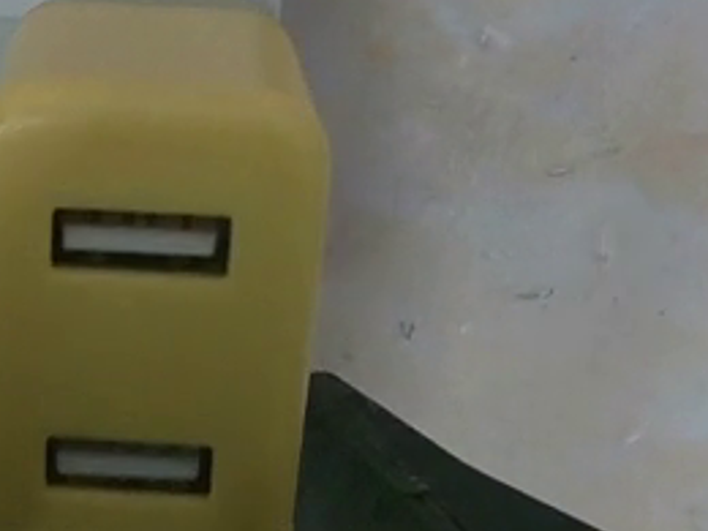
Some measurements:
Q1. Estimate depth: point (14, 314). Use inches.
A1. approx. 3.6 inches

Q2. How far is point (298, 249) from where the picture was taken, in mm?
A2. approx. 93 millimetres

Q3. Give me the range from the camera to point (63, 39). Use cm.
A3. approx. 9.8 centimetres

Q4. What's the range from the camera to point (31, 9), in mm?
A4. approx. 117 millimetres

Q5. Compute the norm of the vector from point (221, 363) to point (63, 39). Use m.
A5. approx. 0.031 metres

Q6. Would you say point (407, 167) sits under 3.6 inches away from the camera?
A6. no

